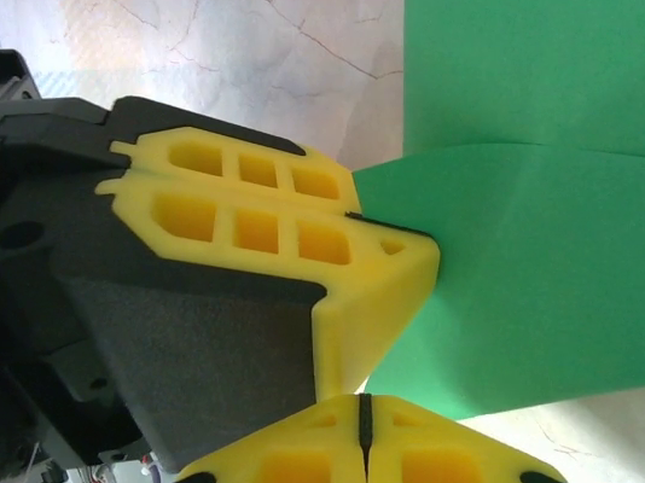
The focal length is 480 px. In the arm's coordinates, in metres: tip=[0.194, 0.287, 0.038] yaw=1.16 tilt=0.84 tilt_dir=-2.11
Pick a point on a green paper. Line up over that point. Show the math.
Green paper: at (597, 267)
Where the gripper would land: (452, 365)
Error right in the image ~ 0.028 m
Error up in the image ~ 0.034 m
Image right, in the arm's axes = (cos(yaw), sin(yaw)) = (cos(1.16), sin(1.16)) = (0.399, 0.917)
Image up, in the arm's axes = (-sin(yaw), cos(yaw)) = (-0.917, 0.399)
Move = error right * image right + error up * image up = 0.028 * (0.399, 0.917) + 0.034 * (-0.917, 0.399) = (-0.020, 0.039) m
Goal = tip + move = (0.194, 0.287) + (-0.020, 0.039) = (0.174, 0.326) m
Distance to move = sqrt((-0.020)**2 + 0.039**2) = 0.044 m
Lined up before moving (within 0.02 m)? 0.044 >= 0.02, so no
